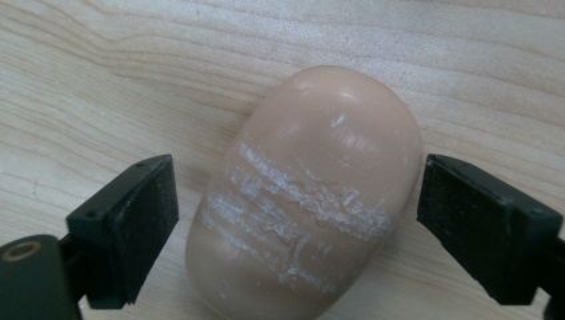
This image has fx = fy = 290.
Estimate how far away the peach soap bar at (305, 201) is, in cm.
7.9
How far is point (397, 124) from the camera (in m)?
0.077
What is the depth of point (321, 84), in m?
0.077
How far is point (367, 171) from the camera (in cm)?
7.5
